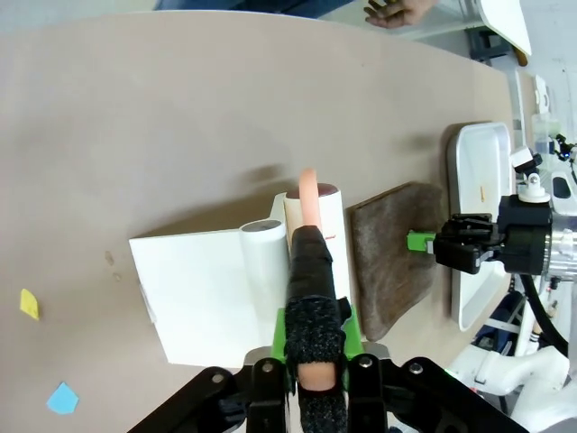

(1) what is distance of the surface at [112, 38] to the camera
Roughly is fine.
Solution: 18cm.
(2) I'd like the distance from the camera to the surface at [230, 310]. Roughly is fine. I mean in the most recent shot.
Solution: 20cm.
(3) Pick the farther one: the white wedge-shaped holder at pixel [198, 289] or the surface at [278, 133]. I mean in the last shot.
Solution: The surface at [278, 133].
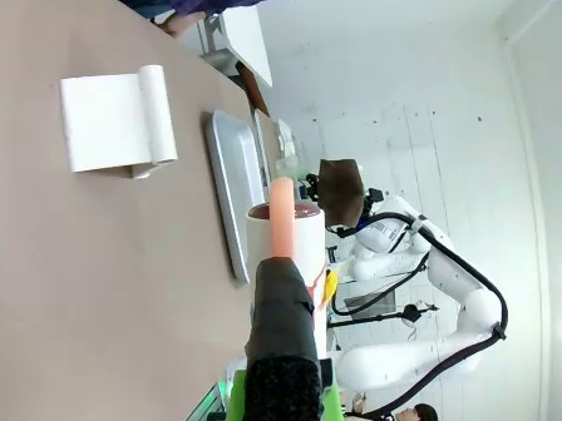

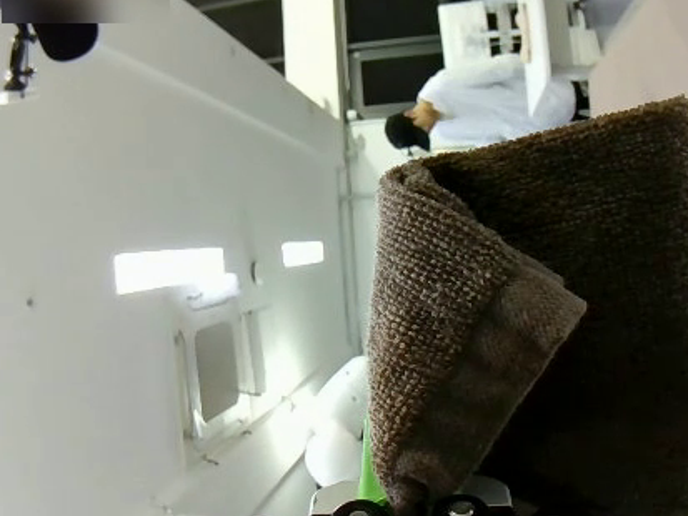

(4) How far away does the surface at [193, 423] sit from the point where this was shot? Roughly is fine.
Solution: 301cm.
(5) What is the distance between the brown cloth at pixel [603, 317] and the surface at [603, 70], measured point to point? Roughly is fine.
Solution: 100cm.
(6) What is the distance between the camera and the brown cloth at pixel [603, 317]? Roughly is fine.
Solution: 11cm.
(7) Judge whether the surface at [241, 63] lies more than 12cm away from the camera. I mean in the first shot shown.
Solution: Yes.
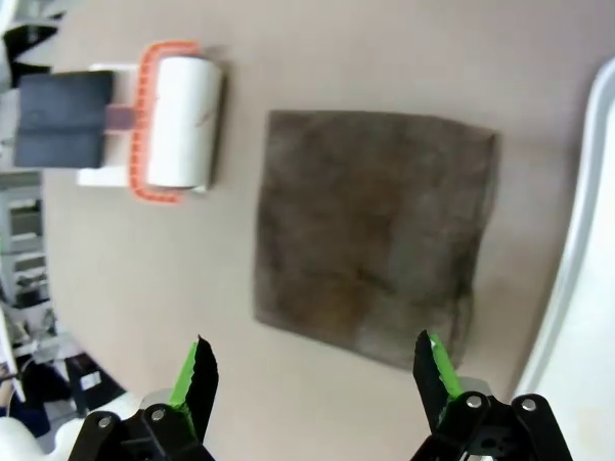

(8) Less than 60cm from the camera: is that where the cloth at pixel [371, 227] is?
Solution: Yes.
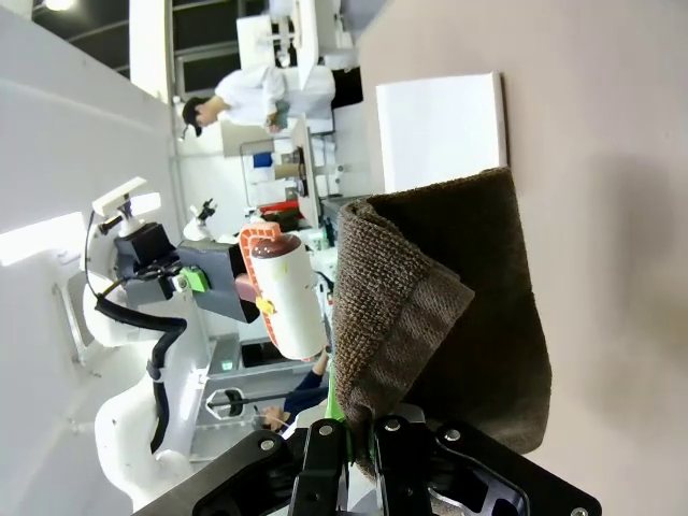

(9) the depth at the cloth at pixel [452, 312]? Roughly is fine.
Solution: 11cm.
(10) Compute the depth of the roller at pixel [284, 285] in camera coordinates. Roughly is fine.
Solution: 31cm.
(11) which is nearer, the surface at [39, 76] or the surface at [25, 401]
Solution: The surface at [25, 401].
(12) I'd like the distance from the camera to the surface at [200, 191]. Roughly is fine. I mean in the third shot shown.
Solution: 338cm.
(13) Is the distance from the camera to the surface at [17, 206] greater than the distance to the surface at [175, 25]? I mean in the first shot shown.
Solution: No.
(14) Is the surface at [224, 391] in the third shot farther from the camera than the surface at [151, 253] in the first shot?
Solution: Yes.
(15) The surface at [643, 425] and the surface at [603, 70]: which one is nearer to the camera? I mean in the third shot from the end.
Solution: The surface at [643, 425].
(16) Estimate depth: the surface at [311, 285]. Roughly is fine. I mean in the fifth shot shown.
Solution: 32cm.
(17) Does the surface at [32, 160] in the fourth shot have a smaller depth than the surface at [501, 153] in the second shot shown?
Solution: Yes.
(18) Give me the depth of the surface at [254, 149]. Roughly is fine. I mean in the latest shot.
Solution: 488cm.
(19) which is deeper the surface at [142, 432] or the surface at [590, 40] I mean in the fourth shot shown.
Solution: The surface at [590, 40].
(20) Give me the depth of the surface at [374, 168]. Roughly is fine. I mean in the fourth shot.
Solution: 23cm.
